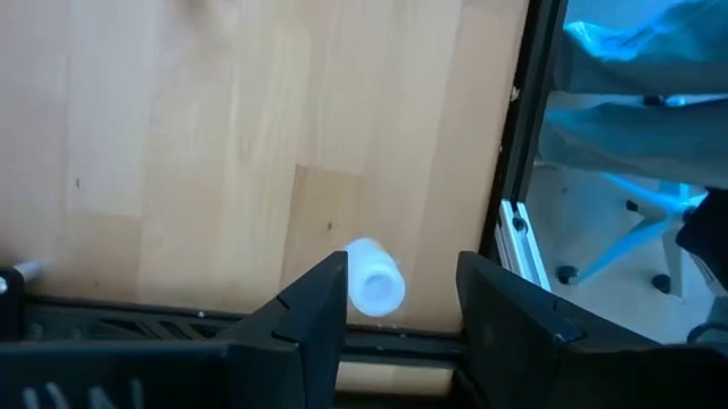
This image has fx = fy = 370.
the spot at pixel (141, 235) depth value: 24cm
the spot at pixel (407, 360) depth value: 27cm
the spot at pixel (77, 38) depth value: 22cm
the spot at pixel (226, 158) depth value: 24cm
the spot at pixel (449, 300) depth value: 29cm
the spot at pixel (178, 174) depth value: 24cm
